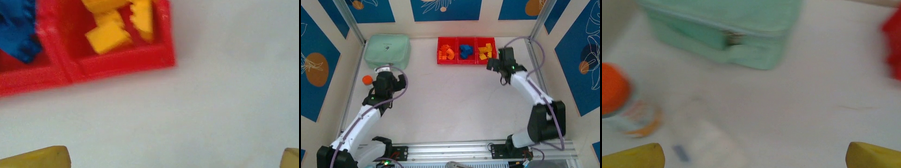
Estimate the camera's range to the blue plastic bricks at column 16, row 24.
24.0 centimetres
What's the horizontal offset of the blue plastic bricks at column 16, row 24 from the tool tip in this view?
18.1 centimetres to the left
